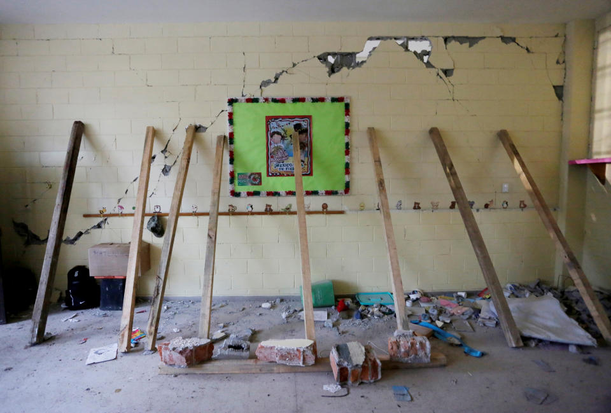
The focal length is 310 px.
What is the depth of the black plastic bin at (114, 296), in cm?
316.2
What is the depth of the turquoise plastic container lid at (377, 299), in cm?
326.2
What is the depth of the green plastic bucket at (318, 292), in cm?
316.2
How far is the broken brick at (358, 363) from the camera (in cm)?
200.2
